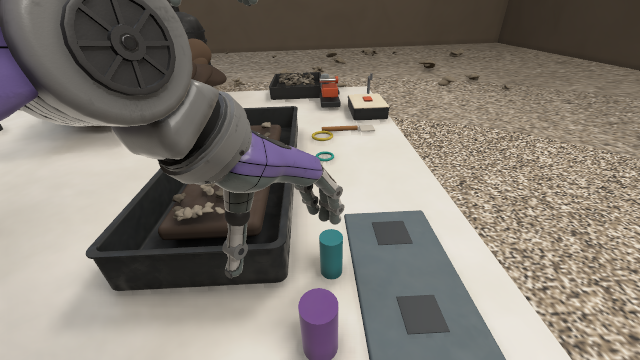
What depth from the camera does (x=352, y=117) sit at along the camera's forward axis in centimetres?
132.9

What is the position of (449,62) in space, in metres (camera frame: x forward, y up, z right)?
(2.468, 1.024, 1.128)

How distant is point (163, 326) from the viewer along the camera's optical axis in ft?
1.568

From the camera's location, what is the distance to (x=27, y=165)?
100.5 cm

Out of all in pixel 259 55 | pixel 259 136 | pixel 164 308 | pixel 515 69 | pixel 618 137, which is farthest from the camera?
pixel 259 55

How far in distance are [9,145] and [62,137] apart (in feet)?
0.591

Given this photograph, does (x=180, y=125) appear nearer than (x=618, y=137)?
Yes

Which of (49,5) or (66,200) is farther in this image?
(66,200)

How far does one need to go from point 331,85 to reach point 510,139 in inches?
32.93

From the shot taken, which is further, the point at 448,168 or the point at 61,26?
the point at 448,168

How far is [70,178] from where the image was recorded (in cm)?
91.7

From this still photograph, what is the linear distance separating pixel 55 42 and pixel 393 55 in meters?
3.154

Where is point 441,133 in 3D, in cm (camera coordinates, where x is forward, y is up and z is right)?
(115.3, 18.9, 49.5)

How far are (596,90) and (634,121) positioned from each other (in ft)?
1.767

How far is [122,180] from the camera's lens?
35.28 inches

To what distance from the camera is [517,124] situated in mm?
1211

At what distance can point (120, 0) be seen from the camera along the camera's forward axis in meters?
0.113

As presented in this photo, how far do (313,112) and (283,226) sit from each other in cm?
97.1

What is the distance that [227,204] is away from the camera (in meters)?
0.248

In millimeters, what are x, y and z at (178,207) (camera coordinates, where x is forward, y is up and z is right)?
(609, -59, -304)

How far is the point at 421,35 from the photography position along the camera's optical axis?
3.408 m

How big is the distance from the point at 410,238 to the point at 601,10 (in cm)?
296.6

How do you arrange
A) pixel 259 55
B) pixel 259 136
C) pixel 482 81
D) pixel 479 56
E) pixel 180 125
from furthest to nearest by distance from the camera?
pixel 259 55
pixel 479 56
pixel 482 81
pixel 259 136
pixel 180 125
